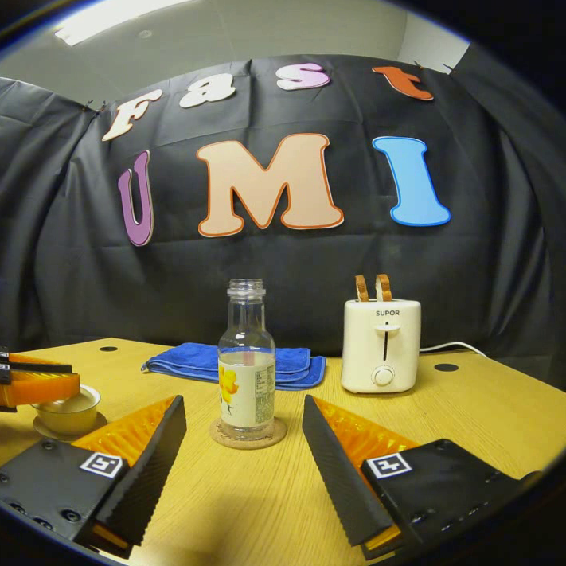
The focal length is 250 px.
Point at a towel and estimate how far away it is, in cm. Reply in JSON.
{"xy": [187, 361], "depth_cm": 52.4}
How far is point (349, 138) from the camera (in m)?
0.523
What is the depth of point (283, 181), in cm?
58.5
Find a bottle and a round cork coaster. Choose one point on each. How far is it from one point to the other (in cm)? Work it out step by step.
Bottle: at (247, 350), depth ≈ 24.3 cm
Round cork coaster: at (275, 434), depth ≈ 26.1 cm
Difference across the image ≈ 13.4 cm
Depth difference = 26.1 - 24.3 = 1.8 cm
Total distance = √(difference across the image² + depth difference²) = √(13.4² + 1.8²) = 13.5 cm
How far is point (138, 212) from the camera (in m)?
0.745
